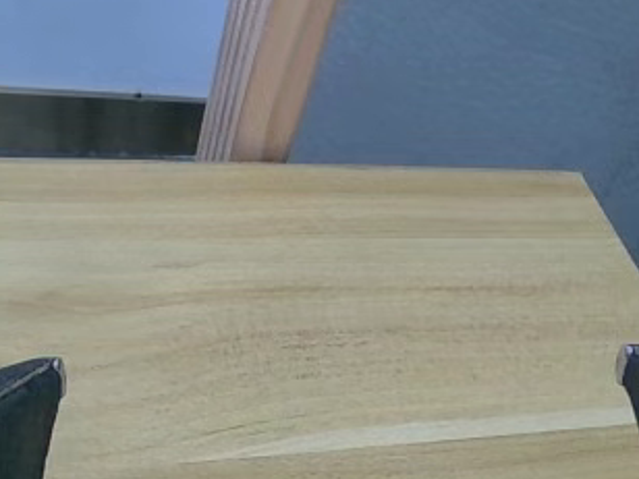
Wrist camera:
The depth of pixel <256, 316> is 25.5 cm.
Of pixel <239, 318> and pixel <5, 386>, the more distant from the viewpoint is pixel <239, 318>.
The camera sees pixel <23, 461> at a depth of 8.7 cm.
From pixel <637, 407> to pixel <239, 318> it is 16.3 cm.
